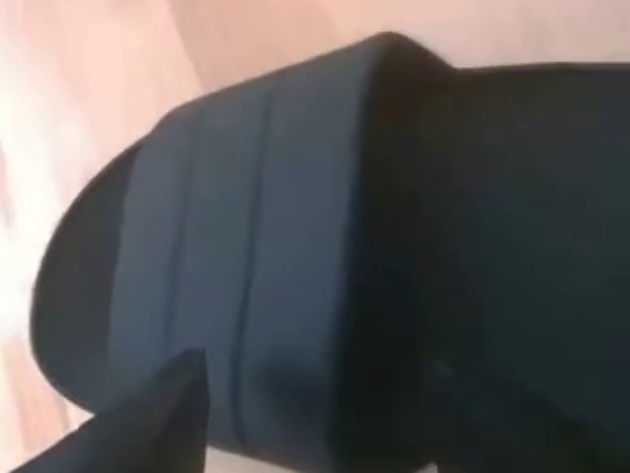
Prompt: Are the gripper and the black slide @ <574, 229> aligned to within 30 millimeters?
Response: no

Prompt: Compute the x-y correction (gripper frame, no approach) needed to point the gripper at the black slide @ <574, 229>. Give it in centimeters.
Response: right 4.9; up 2.3

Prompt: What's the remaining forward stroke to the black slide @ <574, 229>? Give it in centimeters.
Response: 1.9

